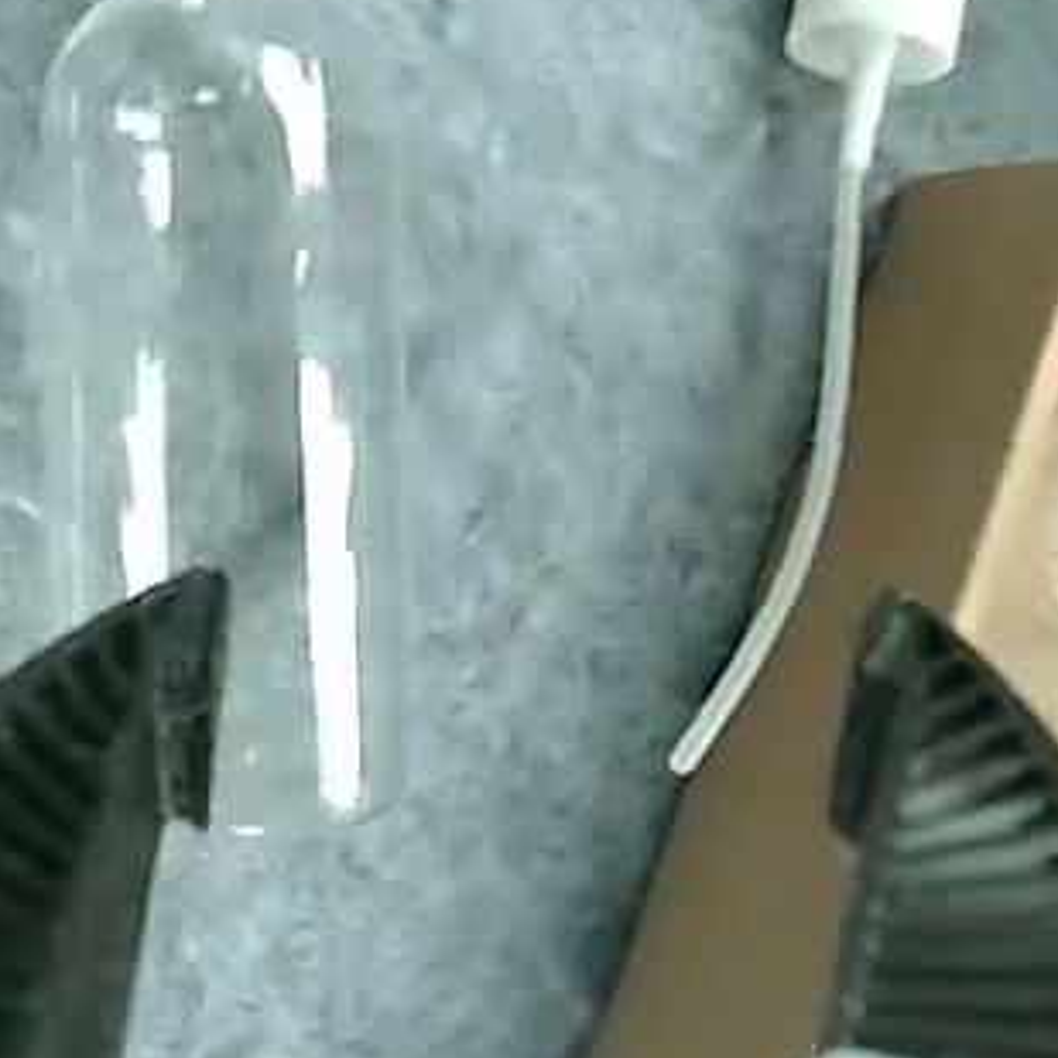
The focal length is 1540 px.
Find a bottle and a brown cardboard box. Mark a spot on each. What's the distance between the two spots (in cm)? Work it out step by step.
Bottle: pixel (224, 227), depth: about 19.8 cm
Brown cardboard box: pixel (1046, 299), depth: about 20.0 cm
Gap across the image: about 10.6 cm
Depth gap = 20.0 - 19.8 = 0.2 cm
Total distance = sqrt(gap across the image^2 + depth gap^2) = sqrt(10.6^2 + 0.2^2) = 10.6 cm
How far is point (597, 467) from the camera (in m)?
0.219
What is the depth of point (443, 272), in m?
0.209
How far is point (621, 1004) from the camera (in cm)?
21.8
